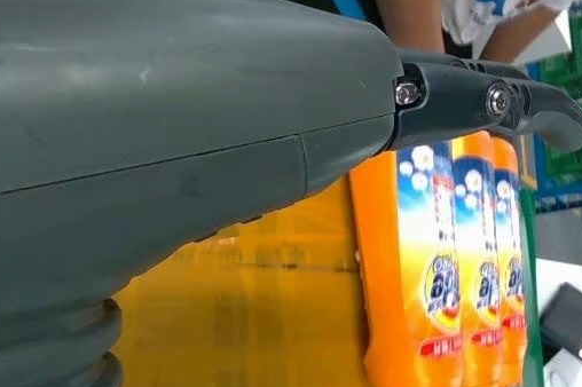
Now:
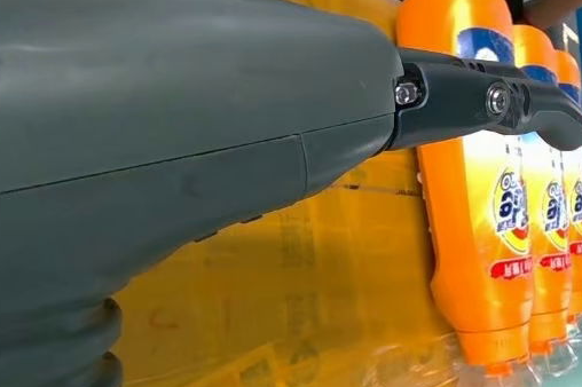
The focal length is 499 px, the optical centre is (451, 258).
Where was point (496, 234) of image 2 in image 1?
[426, 314]
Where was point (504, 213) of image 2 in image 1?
[435, 294]
